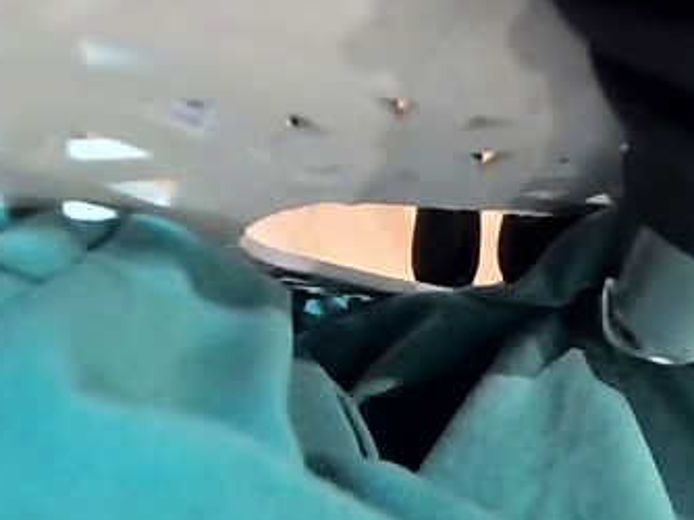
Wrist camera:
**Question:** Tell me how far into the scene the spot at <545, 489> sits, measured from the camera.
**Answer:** 4 inches

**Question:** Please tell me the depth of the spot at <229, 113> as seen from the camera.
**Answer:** 4 inches

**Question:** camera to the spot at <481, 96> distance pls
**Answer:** 3 inches

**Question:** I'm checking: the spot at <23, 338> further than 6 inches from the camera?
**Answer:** No

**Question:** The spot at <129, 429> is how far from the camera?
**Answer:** 3 inches

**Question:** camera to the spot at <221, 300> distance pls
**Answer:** 4 inches

